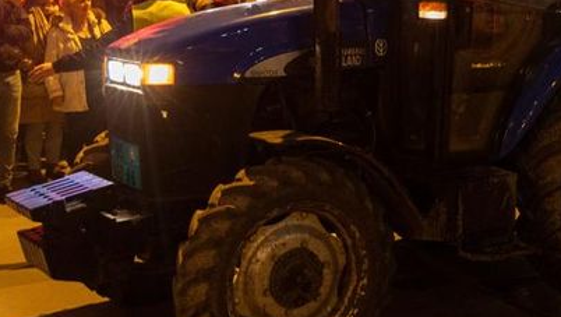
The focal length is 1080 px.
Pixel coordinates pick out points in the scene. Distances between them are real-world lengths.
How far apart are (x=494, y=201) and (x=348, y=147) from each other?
42.9 inches

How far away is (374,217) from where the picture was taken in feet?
18.0

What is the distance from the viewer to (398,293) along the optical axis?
6.85 meters

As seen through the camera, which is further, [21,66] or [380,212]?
[21,66]

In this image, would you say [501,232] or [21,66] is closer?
[501,232]

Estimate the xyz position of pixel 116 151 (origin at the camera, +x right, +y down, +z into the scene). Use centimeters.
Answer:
(-88, -4, 593)

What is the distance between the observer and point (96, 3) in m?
11.8

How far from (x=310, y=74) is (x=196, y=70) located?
0.62 m

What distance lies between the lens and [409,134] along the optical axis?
5.92m

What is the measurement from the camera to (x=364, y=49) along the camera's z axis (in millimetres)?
5756

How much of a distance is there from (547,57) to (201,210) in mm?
2195

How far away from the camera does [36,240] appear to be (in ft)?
18.8

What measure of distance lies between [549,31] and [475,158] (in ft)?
2.89

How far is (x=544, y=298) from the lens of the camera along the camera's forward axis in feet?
21.4

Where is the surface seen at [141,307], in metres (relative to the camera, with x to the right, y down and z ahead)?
(-0.84, 0.90, 6.72)

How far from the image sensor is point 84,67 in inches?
340

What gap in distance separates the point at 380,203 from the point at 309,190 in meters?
0.57

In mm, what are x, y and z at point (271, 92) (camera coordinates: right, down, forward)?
(-47, -345, 5665)

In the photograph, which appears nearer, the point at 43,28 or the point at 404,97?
the point at 404,97

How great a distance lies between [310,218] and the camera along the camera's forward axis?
5.33 metres

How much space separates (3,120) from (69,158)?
3.28ft
